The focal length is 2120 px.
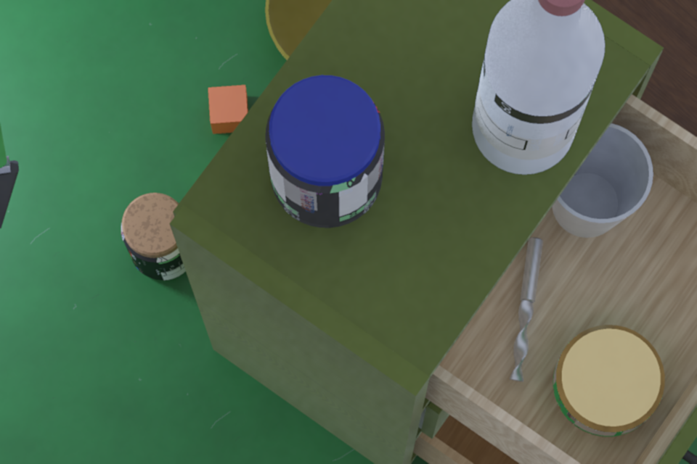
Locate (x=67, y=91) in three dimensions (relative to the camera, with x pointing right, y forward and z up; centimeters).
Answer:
(-28.0, 210.6, 14.0)

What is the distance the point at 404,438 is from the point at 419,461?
0.942ft

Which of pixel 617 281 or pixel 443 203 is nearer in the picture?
pixel 443 203

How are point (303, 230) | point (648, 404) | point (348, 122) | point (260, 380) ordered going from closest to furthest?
point (348, 122) → point (303, 230) → point (648, 404) → point (260, 380)

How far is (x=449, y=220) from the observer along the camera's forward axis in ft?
5.072

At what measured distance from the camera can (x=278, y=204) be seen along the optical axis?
1549 millimetres

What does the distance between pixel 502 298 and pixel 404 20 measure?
255 mm

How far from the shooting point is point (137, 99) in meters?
2.104

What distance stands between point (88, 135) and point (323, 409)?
395mm

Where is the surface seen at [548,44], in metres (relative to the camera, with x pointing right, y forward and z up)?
(0.126, 1.331, 0.118)

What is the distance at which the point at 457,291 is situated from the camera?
5.032 feet

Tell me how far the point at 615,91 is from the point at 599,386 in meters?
0.238

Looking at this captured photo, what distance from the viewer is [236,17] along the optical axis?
6.969ft

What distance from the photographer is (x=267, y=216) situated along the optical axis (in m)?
1.547

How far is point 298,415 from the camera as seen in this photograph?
2030 millimetres

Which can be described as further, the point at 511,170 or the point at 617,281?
the point at 617,281

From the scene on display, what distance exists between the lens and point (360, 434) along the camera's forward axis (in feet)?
6.229
